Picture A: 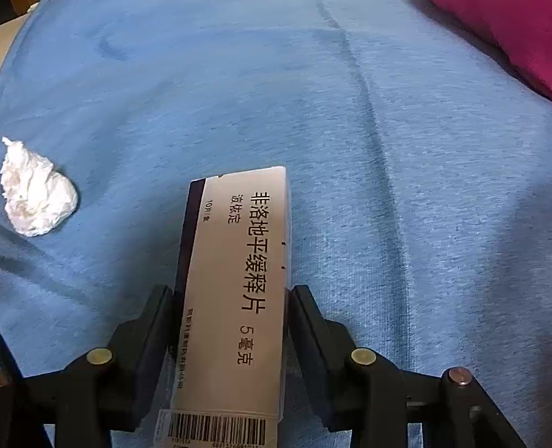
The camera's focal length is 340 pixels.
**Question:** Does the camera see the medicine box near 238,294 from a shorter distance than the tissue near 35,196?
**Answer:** Yes.

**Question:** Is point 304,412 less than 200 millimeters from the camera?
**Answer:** Yes.

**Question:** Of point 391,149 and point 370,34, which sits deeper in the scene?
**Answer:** Point 370,34.

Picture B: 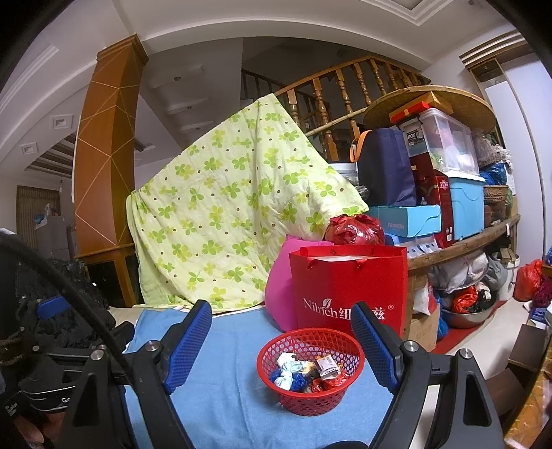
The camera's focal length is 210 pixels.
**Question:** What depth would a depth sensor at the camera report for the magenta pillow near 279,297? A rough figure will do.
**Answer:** 766 millimeters.

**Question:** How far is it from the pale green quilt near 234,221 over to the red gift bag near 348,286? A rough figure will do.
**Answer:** 963 millimeters.

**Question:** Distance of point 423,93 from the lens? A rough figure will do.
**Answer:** 695 millimeters.

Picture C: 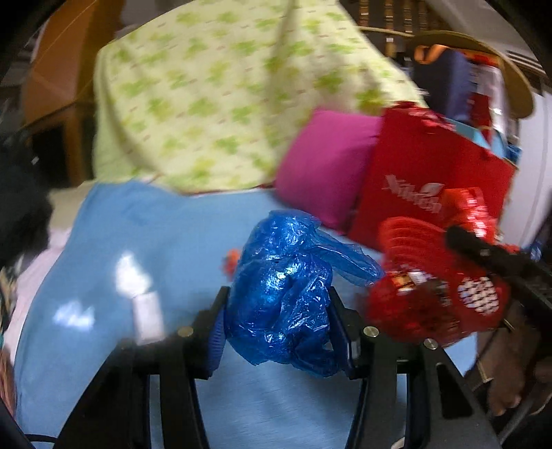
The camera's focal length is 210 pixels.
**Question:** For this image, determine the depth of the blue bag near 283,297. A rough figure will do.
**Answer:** 99 millimeters.

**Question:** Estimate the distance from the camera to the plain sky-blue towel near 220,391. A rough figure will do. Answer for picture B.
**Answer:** 435 millimeters.

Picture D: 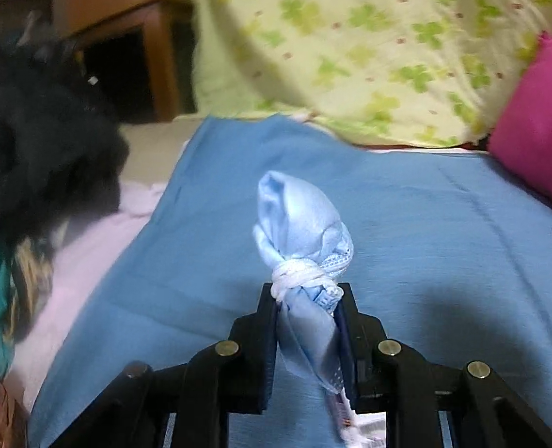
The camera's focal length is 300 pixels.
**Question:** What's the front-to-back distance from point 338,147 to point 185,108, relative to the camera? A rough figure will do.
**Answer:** 285 millimeters.

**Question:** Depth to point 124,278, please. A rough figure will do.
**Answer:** 342 millimeters.

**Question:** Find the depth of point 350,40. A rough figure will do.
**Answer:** 720 millimeters.

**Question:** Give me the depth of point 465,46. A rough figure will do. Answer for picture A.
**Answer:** 294 millimeters.

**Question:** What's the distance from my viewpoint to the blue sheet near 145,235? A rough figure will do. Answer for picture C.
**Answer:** 446 millimeters.

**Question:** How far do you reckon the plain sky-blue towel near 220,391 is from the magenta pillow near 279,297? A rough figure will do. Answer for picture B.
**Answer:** 411 millimeters.

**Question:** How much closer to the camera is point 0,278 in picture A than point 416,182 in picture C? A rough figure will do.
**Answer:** 148 millimeters.

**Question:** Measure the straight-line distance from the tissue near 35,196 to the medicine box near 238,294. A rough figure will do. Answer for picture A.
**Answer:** 179 millimeters.

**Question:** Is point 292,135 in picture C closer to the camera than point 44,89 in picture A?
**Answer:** No.

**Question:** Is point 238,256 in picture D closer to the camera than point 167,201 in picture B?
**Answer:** Yes.

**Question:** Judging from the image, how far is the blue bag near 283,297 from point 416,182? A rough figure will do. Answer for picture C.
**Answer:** 379 millimeters.

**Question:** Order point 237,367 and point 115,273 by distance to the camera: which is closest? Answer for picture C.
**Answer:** Point 237,367.

